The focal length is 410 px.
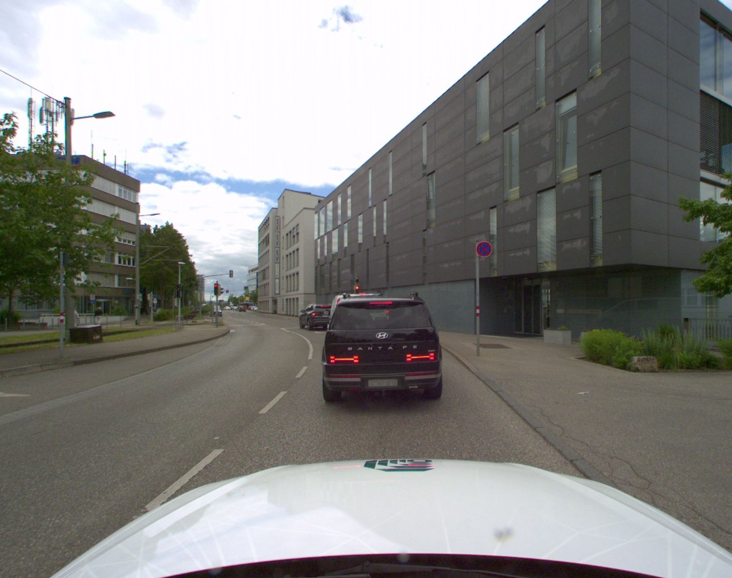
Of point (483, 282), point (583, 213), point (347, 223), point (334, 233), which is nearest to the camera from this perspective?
point (583, 213)

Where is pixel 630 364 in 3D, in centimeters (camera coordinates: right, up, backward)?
(593, -165, -881)

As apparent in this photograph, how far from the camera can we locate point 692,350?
958cm

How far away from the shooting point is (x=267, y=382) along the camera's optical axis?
27.8 ft

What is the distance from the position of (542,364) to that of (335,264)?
34227 mm

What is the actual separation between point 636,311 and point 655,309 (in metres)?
0.71

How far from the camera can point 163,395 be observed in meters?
7.61

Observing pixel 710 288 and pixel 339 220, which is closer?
pixel 710 288

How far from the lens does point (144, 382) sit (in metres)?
9.38

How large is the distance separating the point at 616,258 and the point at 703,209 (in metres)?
3.12

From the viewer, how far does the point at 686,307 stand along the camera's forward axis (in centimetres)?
1416

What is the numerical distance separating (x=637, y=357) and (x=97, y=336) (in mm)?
18700

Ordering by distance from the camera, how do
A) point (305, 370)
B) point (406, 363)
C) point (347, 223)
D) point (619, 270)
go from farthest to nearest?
point (347, 223), point (619, 270), point (305, 370), point (406, 363)

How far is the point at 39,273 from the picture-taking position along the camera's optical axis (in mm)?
12994

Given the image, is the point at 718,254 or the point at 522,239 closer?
the point at 718,254

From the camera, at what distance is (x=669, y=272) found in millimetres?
14457

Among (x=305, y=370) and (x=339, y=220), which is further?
(x=339, y=220)

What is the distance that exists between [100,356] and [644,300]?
18.9 metres

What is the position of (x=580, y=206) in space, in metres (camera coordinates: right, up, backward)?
(7.61, 2.85, -14.22)

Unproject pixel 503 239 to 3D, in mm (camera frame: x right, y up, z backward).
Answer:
(6162, 2156, -18179)

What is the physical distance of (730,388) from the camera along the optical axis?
6680 millimetres

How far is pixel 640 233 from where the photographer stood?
12.6 m

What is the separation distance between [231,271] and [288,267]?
10.2 metres
